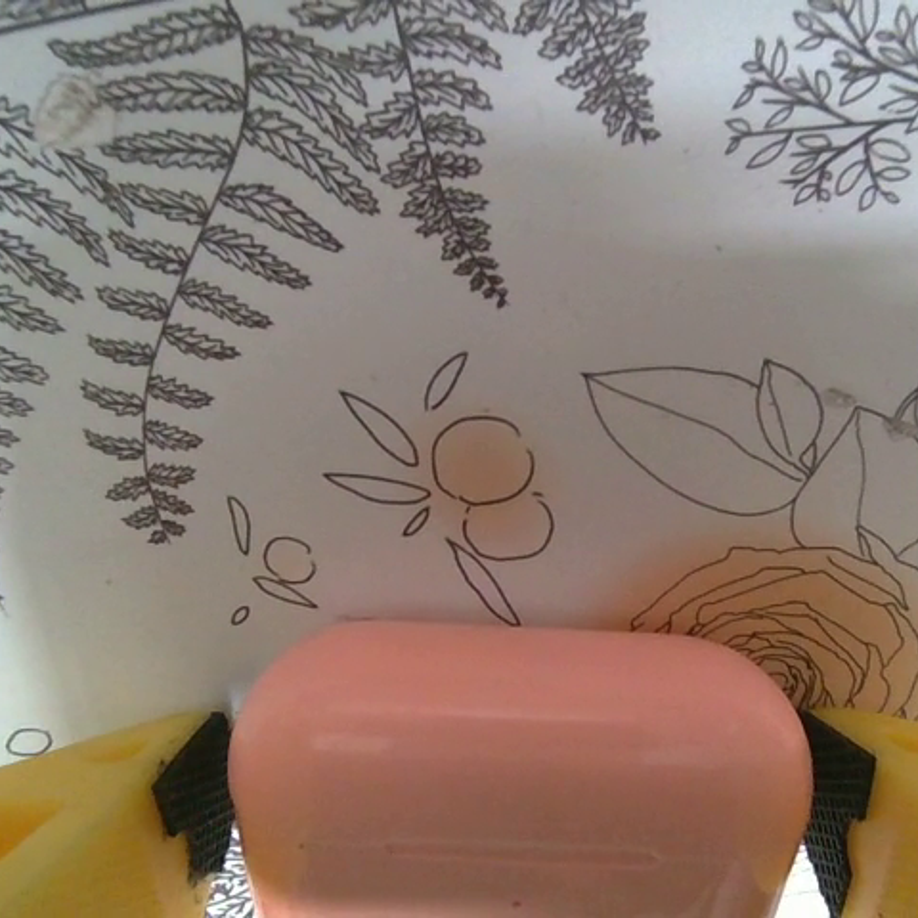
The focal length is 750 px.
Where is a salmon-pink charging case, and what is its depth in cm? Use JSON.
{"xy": [429, 769], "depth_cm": 7.1}
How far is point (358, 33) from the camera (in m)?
0.062
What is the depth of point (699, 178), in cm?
6.7
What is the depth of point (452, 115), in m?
0.065
